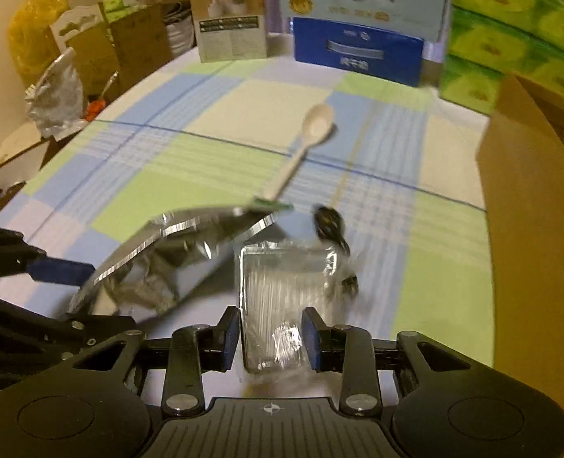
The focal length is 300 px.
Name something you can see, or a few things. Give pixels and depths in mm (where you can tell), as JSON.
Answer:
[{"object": "clear plastic box", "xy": [280, 285]}, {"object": "white plastic spoon", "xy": [313, 130], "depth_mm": 342}, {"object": "pouch", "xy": [174, 252], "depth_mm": 174}, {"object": "open cardboard box", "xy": [537, 224]}]

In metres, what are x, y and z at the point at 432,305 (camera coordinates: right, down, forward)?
(0.115, 0.057, 0.208)

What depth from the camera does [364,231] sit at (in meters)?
0.256

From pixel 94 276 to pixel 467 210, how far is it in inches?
12.80

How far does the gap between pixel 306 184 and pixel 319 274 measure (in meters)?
0.167

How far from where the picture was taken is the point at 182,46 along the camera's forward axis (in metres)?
1.295

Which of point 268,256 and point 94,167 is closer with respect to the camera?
point 268,256

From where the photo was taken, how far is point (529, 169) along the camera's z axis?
0.581 ft

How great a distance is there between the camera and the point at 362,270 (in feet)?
0.758

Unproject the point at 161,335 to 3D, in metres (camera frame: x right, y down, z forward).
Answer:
(-0.085, 0.076, 0.197)

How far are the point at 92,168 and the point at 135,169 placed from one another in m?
0.072

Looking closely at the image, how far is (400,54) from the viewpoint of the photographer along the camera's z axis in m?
0.410

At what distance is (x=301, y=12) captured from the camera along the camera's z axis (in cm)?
42.4

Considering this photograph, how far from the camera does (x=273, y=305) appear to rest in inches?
5.30

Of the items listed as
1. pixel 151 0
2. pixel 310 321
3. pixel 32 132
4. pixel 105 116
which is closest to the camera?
pixel 310 321

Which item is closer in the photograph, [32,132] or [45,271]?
[45,271]

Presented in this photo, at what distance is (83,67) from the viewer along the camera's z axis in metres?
0.908

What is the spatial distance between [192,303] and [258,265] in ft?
0.321
